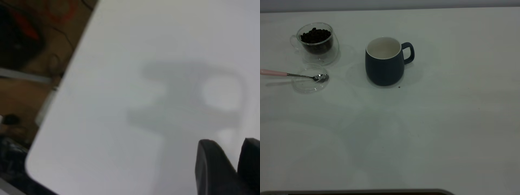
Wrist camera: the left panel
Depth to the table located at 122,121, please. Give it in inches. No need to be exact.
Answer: roughly 16 inches
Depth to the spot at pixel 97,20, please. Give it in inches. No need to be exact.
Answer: roughly 16 inches
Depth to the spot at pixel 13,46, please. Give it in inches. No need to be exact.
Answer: roughly 52 inches
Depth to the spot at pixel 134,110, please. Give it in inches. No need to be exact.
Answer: roughly 16 inches
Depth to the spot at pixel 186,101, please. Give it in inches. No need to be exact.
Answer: roughly 15 inches
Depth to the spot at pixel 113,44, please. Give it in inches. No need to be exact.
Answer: roughly 16 inches
